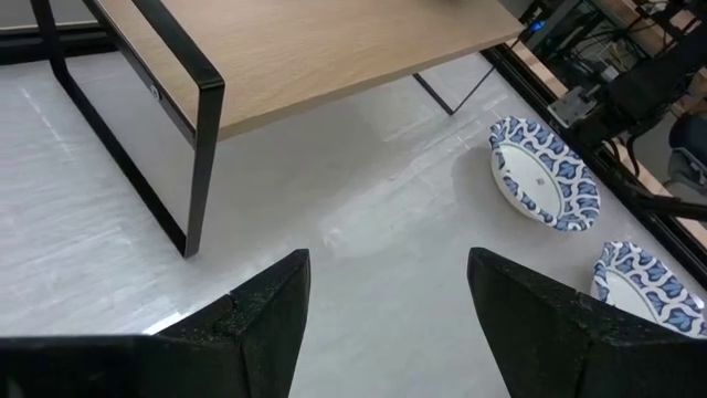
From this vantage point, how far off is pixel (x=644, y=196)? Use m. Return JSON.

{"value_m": 0.608}

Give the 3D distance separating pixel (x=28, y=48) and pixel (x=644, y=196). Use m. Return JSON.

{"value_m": 0.844}

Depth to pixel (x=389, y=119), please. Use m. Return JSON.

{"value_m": 0.474}

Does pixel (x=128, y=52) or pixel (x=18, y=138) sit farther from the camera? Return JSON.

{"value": "pixel (x=18, y=138)"}

